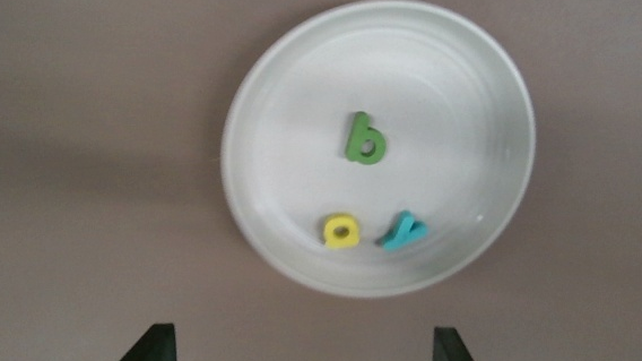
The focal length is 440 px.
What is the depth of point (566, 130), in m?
0.31
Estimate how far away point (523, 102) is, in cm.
26.9
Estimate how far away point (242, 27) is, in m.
0.26
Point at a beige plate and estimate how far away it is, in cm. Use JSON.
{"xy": [487, 74], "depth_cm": 27.0}
